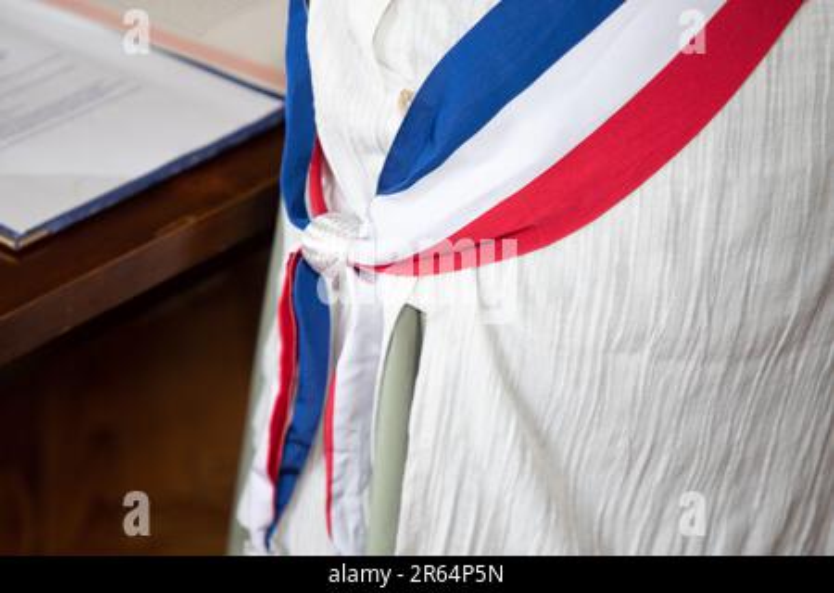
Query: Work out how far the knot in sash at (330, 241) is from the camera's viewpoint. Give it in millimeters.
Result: About 1187 millimeters.
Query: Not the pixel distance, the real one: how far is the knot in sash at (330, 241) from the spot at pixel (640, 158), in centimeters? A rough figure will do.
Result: The distance is about 18 centimeters.
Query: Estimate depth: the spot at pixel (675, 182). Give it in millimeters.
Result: The spot at pixel (675, 182) sits about 1121 millimeters away.
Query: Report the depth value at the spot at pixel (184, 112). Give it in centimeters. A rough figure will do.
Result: Its depth is about 131 centimeters.
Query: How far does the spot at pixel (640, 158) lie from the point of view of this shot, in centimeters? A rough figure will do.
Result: The depth is 112 centimeters.
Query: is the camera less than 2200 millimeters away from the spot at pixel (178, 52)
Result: yes
